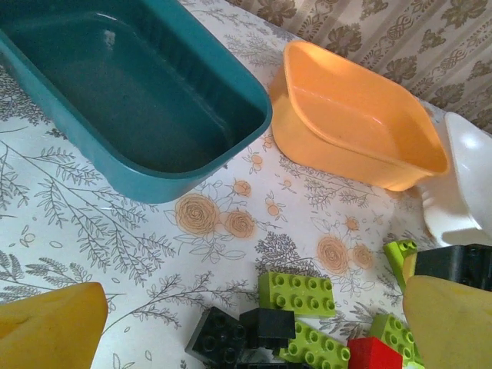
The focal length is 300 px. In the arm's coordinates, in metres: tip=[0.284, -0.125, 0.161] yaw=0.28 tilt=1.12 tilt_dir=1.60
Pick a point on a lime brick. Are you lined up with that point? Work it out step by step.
Lime brick: at (296, 294)
Where the gripper would land, going straight down: (156, 347)
Offset right in the image ≈ 0.102 m
Offset up in the image ≈ 0.041 m
Image right, in the arm's axes = (cos(yaw), sin(yaw)) = (cos(0.28), sin(0.28)) = (0.961, 0.276)
Image up, in the arm's axes = (-sin(yaw), cos(yaw)) = (-0.276, 0.961)
Move = offset right × image right + offset up × image up = 0.102 × (0.961, 0.276) + 0.041 × (-0.276, 0.961) = (0.087, 0.068) m
Goal = tip + move = (0.284, -0.125) + (0.087, 0.068) = (0.371, -0.057) m
Distance to move = √(0.087² + 0.068²) = 0.110 m
Lined up (within 0.02 m)? 0.110 ≥ 0.02, so no
